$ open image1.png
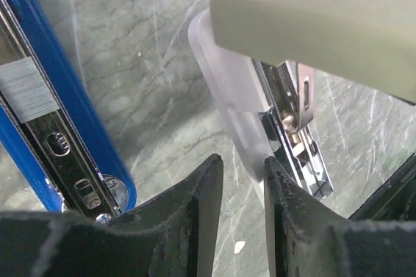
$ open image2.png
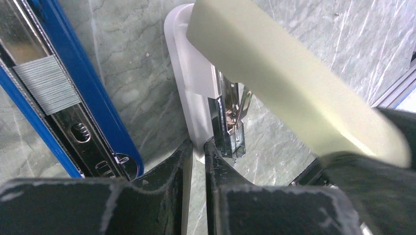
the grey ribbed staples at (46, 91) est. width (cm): 1.3
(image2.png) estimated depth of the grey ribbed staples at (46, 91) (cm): 7.6
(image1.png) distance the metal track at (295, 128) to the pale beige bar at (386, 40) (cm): 7.1
